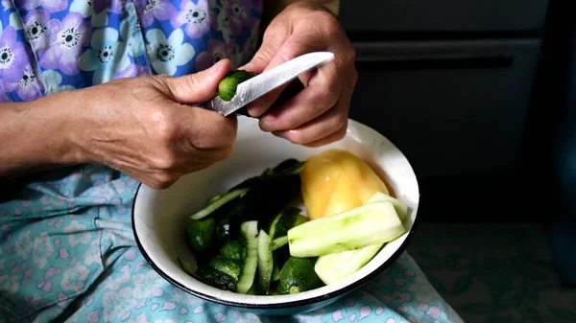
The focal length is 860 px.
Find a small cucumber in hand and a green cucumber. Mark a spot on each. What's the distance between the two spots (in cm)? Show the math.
Small cucumber in hand: pixel (232, 83), depth ~ 63.2 cm
Green cucumber: pixel (346, 230), depth ~ 68.0 cm
Gap across the image ~ 14.1 cm
Depth gap = 68.0 - 63.2 = 4.8 cm
Total distance = sqrt(gap across the image**2 + depth gap**2) = sqrt(14.1**2 + 4.8**2) = 14.9 cm
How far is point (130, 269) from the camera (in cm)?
72.8
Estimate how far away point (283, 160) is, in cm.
82.2
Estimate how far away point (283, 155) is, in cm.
82.0
